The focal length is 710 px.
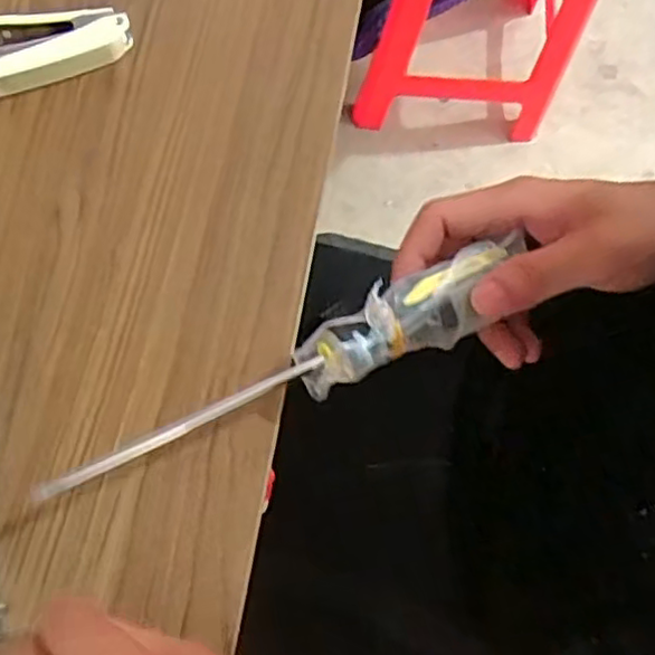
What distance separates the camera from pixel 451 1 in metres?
1.148

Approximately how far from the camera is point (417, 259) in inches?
14.38

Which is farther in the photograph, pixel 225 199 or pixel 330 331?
pixel 225 199

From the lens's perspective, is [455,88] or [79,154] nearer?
[79,154]

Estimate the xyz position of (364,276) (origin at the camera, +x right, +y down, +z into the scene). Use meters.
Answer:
(0.026, -0.038, 0.535)

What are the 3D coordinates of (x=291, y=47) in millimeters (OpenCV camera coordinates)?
(-23, -170, 430)

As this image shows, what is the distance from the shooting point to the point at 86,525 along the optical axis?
31.9cm

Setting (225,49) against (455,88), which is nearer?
(225,49)

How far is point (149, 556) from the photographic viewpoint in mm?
321

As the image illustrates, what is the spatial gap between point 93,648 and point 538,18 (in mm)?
1341

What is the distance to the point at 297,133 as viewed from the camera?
40.7 centimetres

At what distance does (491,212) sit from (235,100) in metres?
0.162

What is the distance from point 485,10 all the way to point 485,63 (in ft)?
0.303

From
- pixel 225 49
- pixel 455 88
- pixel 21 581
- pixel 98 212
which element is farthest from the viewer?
pixel 455 88

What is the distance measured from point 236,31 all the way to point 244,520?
289 mm

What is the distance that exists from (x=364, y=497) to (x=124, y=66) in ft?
0.971

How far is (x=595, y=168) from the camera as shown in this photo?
1.265m

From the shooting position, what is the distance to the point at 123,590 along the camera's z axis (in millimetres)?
314

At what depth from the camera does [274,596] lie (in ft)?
1.363

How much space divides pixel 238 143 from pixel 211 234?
0.192ft

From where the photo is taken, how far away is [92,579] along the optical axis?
1.027 feet

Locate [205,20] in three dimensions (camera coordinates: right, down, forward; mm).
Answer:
(-76, -189, 428)

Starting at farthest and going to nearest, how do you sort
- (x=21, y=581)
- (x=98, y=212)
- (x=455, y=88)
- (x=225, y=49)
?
1. (x=455, y=88)
2. (x=225, y=49)
3. (x=98, y=212)
4. (x=21, y=581)
